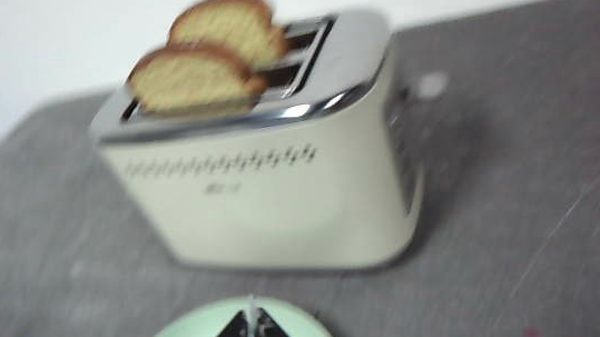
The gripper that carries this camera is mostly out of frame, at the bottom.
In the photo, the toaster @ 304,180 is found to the right of the gripper.
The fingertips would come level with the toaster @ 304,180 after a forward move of 23 cm.
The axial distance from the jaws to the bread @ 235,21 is 31 cm.
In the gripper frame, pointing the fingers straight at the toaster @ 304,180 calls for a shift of 4 cm to the right and 3 cm down.
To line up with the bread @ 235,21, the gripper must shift left.
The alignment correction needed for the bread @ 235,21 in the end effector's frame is 1 cm to the left and 8 cm up.
